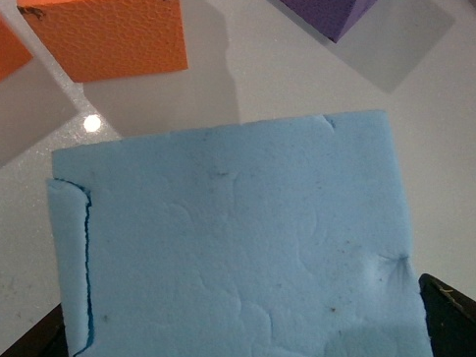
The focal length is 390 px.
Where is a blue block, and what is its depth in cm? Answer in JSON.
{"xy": [239, 281], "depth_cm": 6.9}
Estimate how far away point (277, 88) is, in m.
0.204
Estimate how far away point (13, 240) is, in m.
0.190
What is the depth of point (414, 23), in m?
0.212
